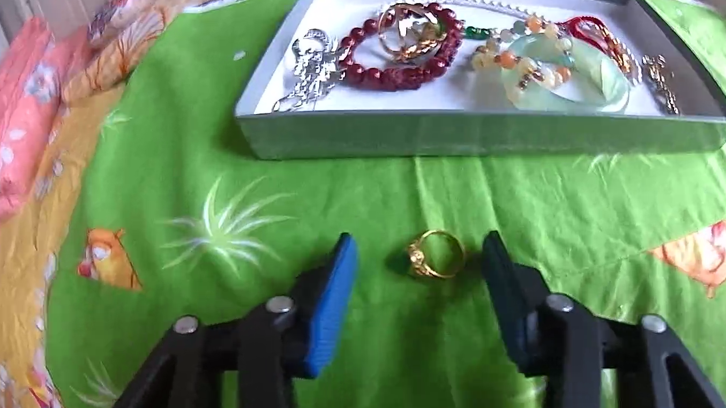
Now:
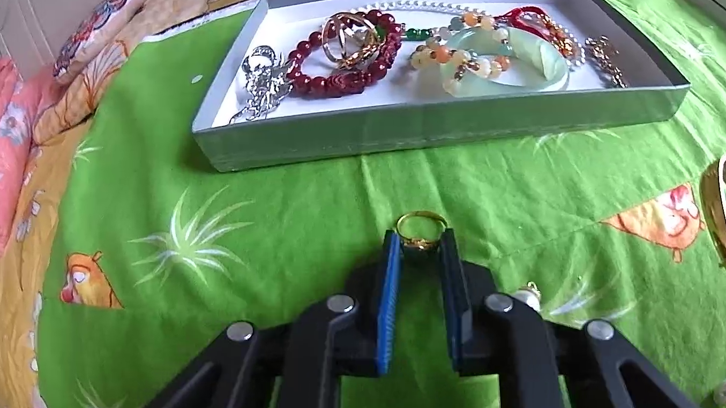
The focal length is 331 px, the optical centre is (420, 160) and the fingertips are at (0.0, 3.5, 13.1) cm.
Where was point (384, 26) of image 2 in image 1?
[444, 21]
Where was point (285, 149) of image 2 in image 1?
[334, 142]
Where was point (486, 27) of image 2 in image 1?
[550, 34]
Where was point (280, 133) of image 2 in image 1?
[331, 125]
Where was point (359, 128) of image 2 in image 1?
[415, 128]
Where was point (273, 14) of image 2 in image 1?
out of view
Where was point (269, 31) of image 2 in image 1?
[321, 14]
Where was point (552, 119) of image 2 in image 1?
[608, 139]
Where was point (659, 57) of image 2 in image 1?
[712, 85]
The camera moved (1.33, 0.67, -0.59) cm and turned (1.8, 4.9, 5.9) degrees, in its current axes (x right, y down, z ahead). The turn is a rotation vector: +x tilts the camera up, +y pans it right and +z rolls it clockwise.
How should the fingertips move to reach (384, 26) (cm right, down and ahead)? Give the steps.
Same point in image 1: (444, 21)
Lens distortion: too large to triangulate
Estimated depth ≈ 20.5 cm
Right of the camera ≈ -2.3 cm
Down from the camera ≈ -8.9 cm
Offset = (right, down, depth) − fingertips = (-2.3, -8.9, 20.5) − (0.0, 3.5, 13.1) = (-2.3, -12.4, 7.4) cm
Would the fingertips close on that exact spot? no
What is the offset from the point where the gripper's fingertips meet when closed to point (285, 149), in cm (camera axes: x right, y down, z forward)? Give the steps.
Same point in image 1: (334, 142)
Lens distortion: too large to triangulate
Estimated depth ≈ 14.9 cm
Right of the camera ≈ -6.5 cm
Down from the camera ≈ -0.5 cm
Offset = (right, down, depth) − fingertips = (-6.5, -0.5, 14.9) − (0.0, 3.5, 13.1) = (-6.5, -4.0, 1.8) cm
Would the fingertips close on that exact spot? no
